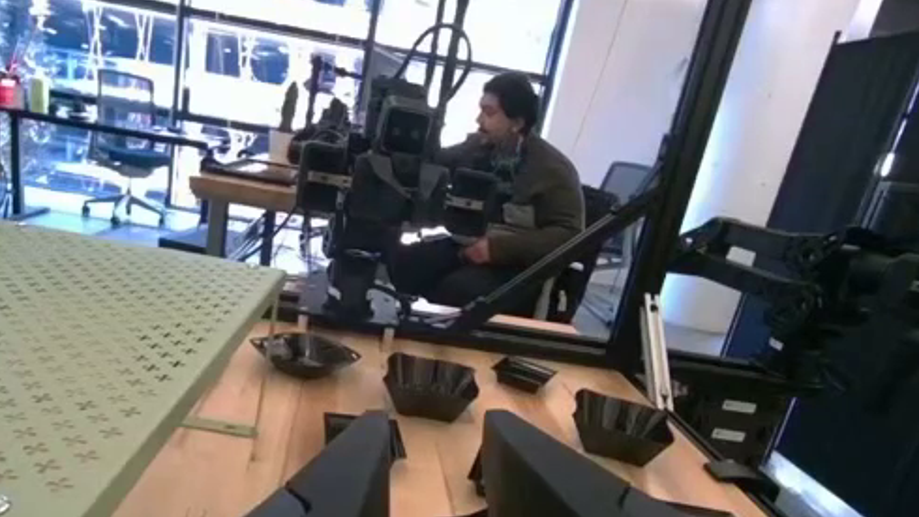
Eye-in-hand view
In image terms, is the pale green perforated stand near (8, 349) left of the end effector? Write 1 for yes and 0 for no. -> 1
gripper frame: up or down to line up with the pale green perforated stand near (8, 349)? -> down
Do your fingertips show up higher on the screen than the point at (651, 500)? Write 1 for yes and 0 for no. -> 1
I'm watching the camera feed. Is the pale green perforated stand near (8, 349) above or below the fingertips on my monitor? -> above
